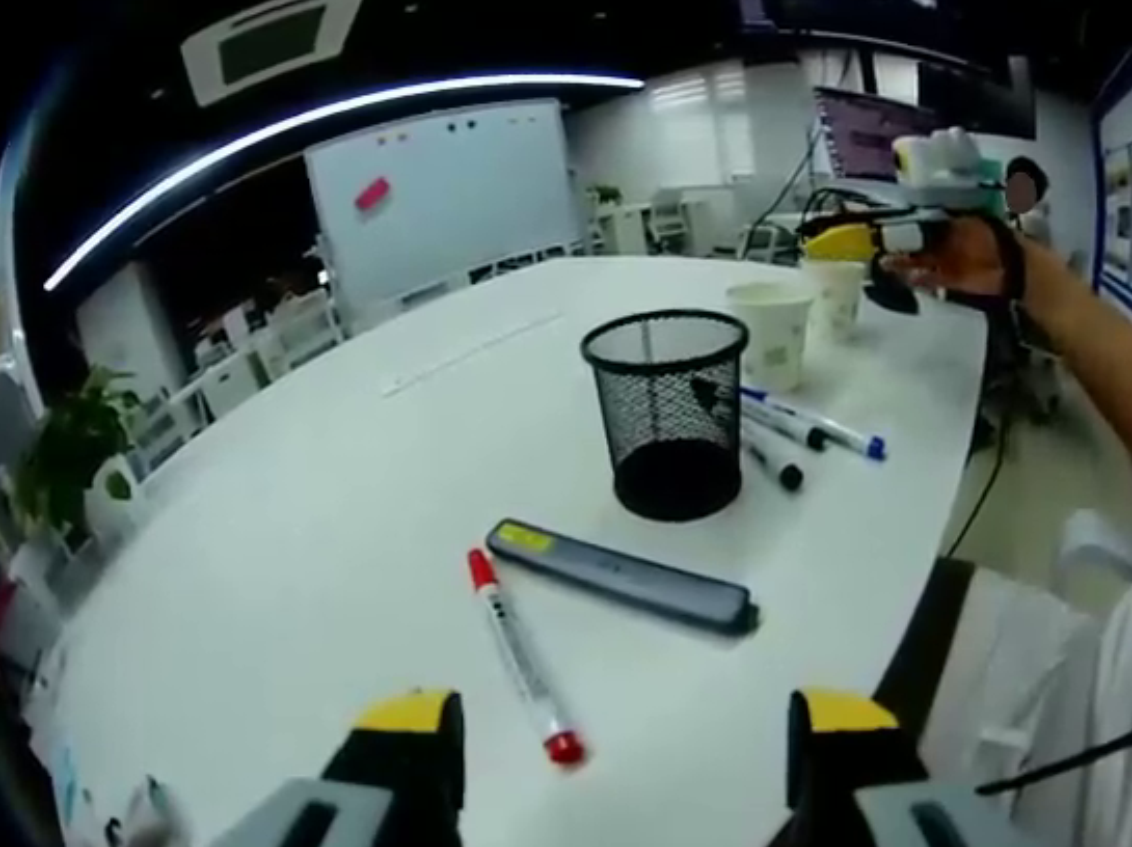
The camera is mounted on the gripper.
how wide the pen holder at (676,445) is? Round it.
Around 7 cm across.

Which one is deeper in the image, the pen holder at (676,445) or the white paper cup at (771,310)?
The white paper cup, it's more distant.

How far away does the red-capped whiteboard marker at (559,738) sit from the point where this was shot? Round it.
I'd estimate 15 cm.

